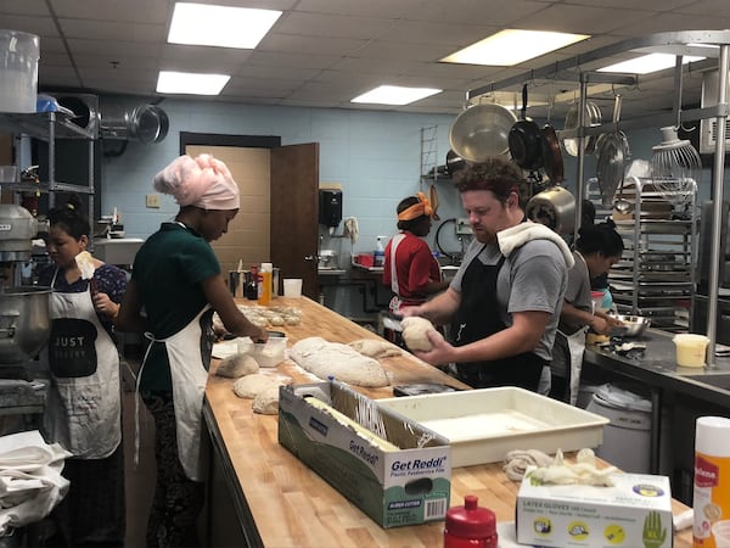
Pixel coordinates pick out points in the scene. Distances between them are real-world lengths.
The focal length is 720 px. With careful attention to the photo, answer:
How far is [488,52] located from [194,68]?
2376 millimetres

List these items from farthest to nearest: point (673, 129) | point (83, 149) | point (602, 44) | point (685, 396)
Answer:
1. point (83, 149)
2. point (602, 44)
3. point (673, 129)
4. point (685, 396)

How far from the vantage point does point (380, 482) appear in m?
1.25

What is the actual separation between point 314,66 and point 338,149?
232cm

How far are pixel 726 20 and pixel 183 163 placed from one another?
3630 millimetres

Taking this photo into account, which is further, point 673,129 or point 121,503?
point 673,129

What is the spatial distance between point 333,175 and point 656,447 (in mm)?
5678

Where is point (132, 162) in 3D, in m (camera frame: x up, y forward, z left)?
(1.15, 7.41, 2.40)

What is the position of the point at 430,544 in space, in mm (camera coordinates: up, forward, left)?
(-453, 1202, -109)

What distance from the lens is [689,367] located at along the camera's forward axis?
112 inches

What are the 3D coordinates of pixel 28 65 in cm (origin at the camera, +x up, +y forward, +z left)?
(81, 279, 131)

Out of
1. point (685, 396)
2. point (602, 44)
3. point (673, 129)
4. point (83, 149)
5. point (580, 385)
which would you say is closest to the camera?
point (685, 396)

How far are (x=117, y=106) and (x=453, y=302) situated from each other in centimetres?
521

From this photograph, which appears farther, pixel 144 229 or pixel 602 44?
pixel 144 229

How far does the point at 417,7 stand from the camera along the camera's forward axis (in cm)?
409

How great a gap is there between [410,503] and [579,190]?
2.84 meters

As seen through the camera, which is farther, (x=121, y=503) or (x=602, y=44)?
(x=602, y=44)

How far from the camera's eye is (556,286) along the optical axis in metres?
2.19

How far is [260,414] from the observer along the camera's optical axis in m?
2.03

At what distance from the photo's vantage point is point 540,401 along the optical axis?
183 centimetres

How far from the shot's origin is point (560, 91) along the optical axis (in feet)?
21.6

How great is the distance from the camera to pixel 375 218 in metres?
8.18

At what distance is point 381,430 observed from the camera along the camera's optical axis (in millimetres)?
1503
